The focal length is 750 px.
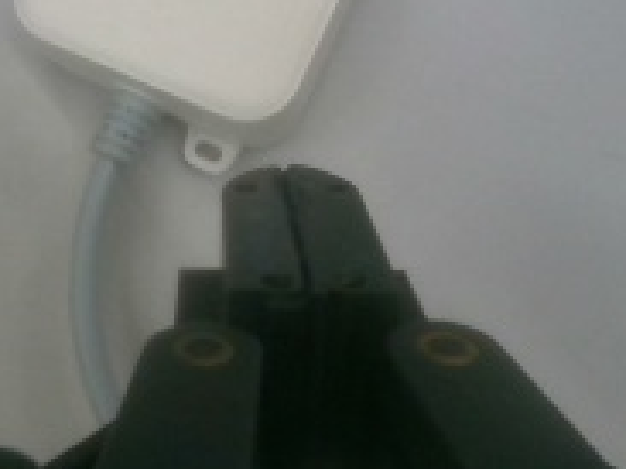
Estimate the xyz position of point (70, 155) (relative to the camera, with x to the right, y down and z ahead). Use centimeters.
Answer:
(-6.3, -2.0, 18.6)

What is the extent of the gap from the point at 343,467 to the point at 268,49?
0.10 metres

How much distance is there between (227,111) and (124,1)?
0.113 ft

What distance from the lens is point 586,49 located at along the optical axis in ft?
0.62

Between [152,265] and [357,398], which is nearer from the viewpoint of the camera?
[357,398]

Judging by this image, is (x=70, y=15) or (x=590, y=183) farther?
(x=590, y=183)

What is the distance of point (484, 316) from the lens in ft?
0.61

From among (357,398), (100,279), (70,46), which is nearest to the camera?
(357,398)

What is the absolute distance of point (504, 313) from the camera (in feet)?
0.61

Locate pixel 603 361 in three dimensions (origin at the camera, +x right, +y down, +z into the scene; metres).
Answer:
(0.066, 0.029, 0.184)

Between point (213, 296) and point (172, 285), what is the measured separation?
0.10 metres

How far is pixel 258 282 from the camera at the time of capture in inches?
3.30

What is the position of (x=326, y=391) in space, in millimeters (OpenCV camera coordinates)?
(1, 17, 84)

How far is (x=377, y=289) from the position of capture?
0.276ft

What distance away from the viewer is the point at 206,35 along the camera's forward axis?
0.16 meters

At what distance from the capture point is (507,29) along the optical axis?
0.19 metres

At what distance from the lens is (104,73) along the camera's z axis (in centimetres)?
16.3

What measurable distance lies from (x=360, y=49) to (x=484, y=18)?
3.2cm

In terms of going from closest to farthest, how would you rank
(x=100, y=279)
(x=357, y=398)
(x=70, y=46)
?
1. (x=357, y=398)
2. (x=70, y=46)
3. (x=100, y=279)

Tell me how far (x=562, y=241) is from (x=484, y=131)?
0.105 ft

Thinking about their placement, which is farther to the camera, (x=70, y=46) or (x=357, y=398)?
(x=70, y=46)

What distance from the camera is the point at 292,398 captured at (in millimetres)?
83

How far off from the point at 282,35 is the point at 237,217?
72 millimetres
